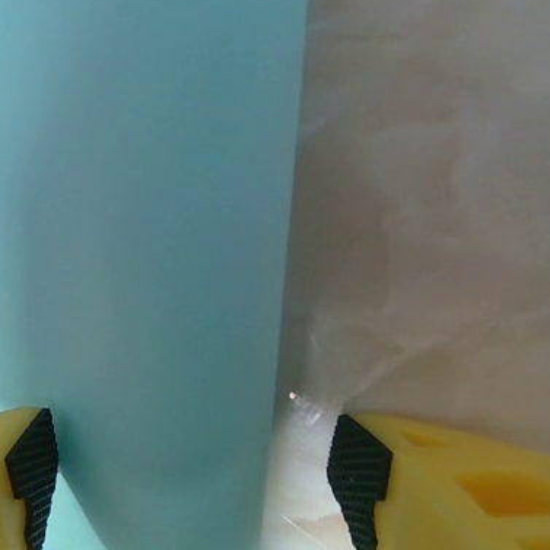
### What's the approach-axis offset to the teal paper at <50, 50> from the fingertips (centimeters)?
Along where the gripper points, the separation between its tips and the teal paper at <50, 50> is 2.0cm.

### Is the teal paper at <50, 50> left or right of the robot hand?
To line up with the teal paper at <50, 50>, the gripper must shift left.

